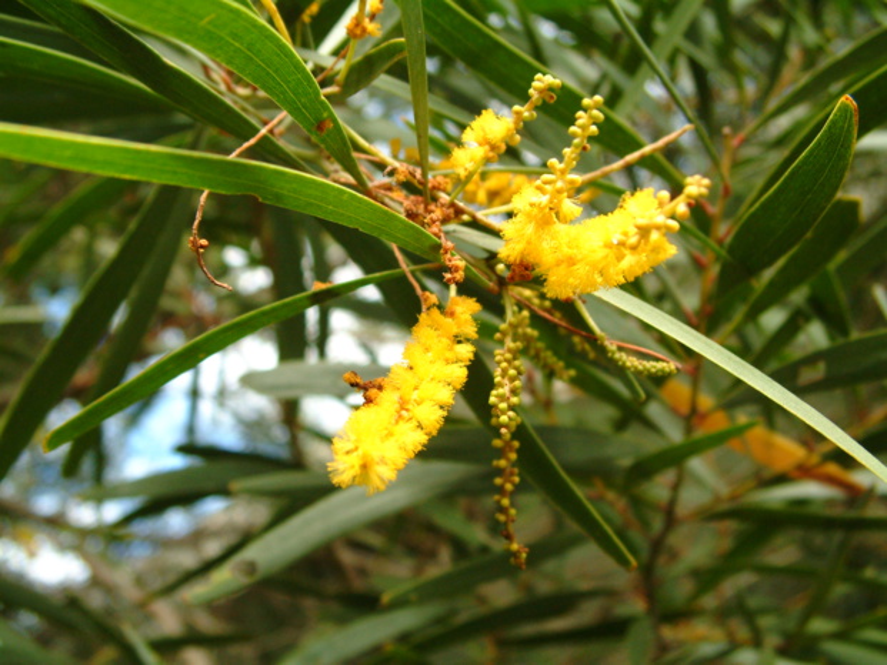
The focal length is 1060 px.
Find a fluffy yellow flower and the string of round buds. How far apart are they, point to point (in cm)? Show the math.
Fluffy yellow flower: pixel (407, 400), depth: about 21.2 cm
String of round buds: pixel (507, 427), depth: about 21.9 cm
Gap across the image: about 2.1 cm
Depth gap = 21.9 - 21.2 = 0.7 cm
Distance = sqrt(gap across the image^2 + depth gap^2) = sqrt(2.1^2 + 0.7^2) = 2.2 cm
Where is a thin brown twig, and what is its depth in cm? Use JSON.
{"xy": [196, 237], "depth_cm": 21.8}
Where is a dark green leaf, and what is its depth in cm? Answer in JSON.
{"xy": [199, 356], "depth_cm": 22.0}
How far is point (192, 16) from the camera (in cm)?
19.1
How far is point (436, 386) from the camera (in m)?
0.213
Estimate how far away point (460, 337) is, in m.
0.224
